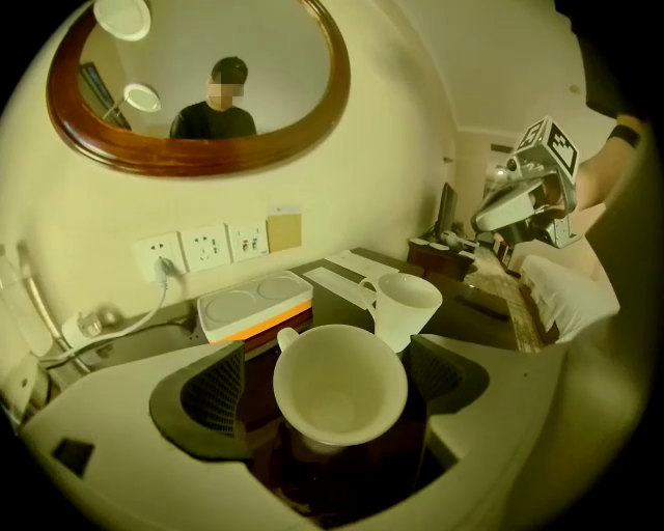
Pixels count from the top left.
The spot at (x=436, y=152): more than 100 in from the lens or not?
No

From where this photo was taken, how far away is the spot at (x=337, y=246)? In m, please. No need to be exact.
~0.57 m

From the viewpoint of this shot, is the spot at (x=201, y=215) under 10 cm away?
No

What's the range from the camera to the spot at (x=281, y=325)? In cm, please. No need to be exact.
~24 cm

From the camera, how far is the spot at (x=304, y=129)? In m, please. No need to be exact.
~0.32 m

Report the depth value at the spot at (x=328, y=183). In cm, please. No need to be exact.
~45 cm

